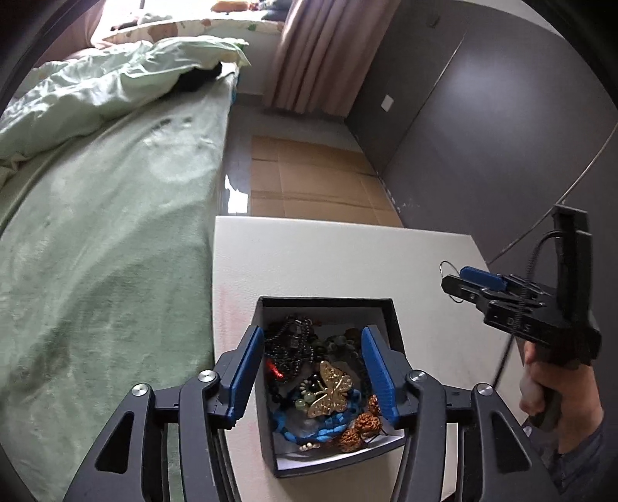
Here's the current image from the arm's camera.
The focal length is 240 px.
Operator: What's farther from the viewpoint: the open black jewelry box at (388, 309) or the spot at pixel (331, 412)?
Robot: The open black jewelry box at (388, 309)
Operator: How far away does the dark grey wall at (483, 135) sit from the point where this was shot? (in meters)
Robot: 0.585 m
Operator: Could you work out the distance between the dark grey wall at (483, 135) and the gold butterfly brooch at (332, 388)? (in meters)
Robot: 0.930 m
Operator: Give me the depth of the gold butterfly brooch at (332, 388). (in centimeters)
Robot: 15.0 cm
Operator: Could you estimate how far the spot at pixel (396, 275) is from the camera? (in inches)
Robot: 10.9 in
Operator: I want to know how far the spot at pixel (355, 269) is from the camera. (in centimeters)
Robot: 26.2 cm
